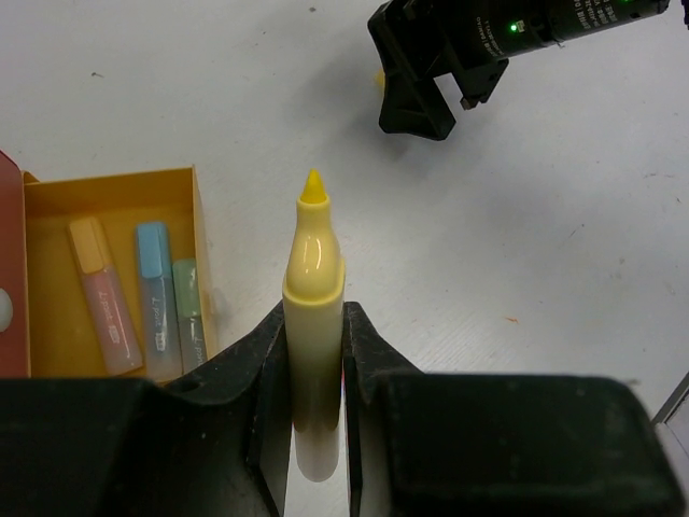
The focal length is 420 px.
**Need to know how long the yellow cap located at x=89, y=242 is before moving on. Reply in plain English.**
Maybe 0.040 m.

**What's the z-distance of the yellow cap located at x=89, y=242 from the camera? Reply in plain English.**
The camera is 0.297 m from the yellow cap located at x=89, y=242.

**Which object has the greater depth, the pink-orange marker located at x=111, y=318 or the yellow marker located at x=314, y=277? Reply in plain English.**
Probably the pink-orange marker.

